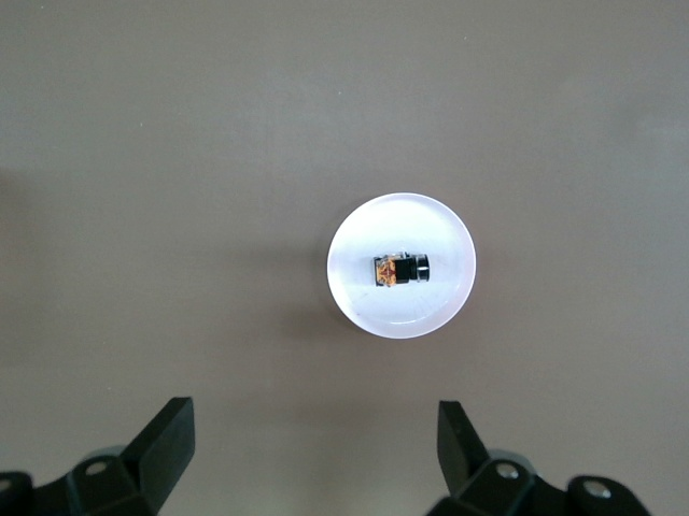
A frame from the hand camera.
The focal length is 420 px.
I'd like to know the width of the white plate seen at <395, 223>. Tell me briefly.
About 18.3 centimeters across.
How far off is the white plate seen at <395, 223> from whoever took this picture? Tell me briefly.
I'd say 51.6 centimeters.
